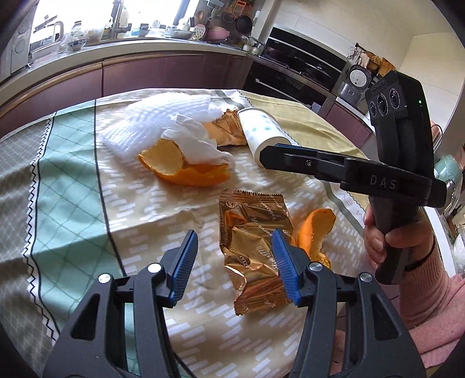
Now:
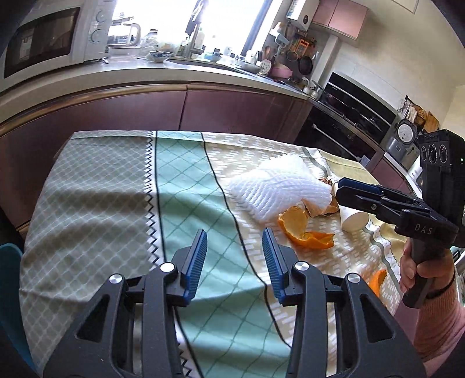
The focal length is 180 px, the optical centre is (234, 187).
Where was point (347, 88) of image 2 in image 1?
[290, 41]
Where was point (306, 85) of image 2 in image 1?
[246, 43]
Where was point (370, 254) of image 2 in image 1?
[304, 189]
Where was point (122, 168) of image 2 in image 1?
[24, 152]
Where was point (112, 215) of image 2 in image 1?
[10, 192]
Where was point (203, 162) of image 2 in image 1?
[89, 124]
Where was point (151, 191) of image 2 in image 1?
[34, 162]
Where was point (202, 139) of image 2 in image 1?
[94, 104]
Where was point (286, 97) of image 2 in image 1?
[221, 56]
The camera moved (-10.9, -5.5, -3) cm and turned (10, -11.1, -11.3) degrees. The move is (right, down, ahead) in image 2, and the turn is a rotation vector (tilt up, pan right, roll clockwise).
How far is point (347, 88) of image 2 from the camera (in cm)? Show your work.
Match in image 1: (290, 41)
Lens distortion: too large to triangulate
Depth by eye ≈ 148.2 cm
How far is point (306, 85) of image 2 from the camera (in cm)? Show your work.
Match in image 1: (246, 43)
Lens distortion: too large to triangulate
Depth by eye ≈ 169.3 cm
